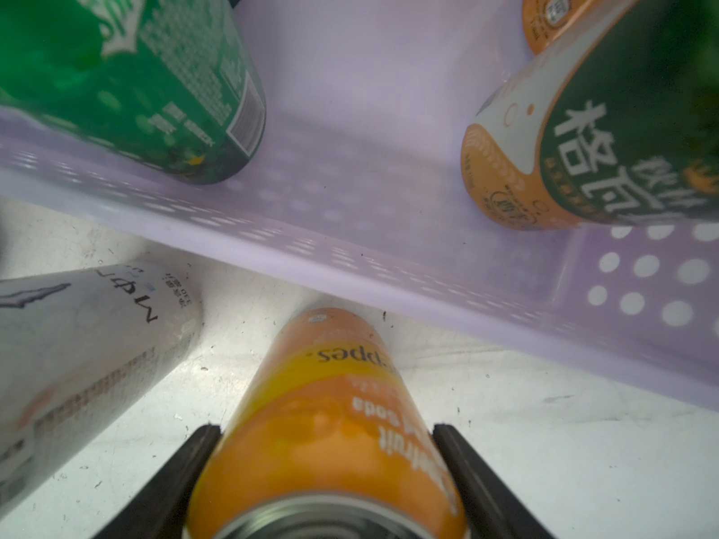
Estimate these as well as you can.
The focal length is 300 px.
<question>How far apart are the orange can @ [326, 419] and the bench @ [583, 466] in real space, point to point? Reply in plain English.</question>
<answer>approx 197 mm</answer>
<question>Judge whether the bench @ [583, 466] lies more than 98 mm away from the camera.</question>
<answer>Yes.</answer>
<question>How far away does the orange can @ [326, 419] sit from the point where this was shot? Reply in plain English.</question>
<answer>The orange can @ [326, 419] sits about 66 mm away.</answer>
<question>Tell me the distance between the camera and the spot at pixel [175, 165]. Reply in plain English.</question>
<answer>Its depth is about 106 mm.</answer>
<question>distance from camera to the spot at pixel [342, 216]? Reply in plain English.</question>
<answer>Estimated at 158 mm.</answer>
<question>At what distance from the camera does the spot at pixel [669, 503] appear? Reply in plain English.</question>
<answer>Somewhere near 196 mm.</answer>
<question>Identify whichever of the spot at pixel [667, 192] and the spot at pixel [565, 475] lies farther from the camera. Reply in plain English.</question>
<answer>the spot at pixel [565, 475]</answer>
